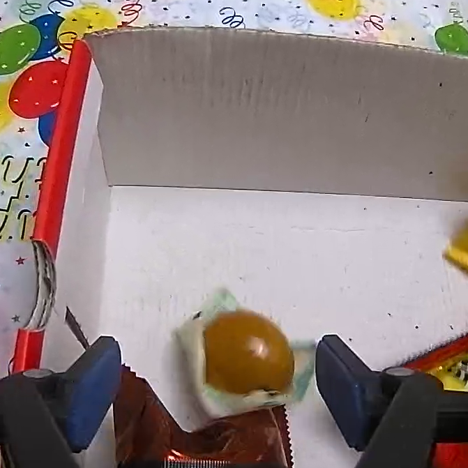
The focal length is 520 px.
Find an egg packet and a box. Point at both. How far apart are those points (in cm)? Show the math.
Egg packet: pixel (230, 386), depth ~ 21.4 cm
Box: pixel (307, 175), depth ~ 27.9 cm
Difference across the image ~ 10.4 cm
Depth difference = 27.9 - 21.4 = 6.5 cm
Total distance = sqrt(difference across the image**2 + depth difference**2) = sqrt(10.4**2 + 6.5**2) = 12.3 cm
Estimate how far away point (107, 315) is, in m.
0.251
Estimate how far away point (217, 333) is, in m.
0.219
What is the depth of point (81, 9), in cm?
36.2
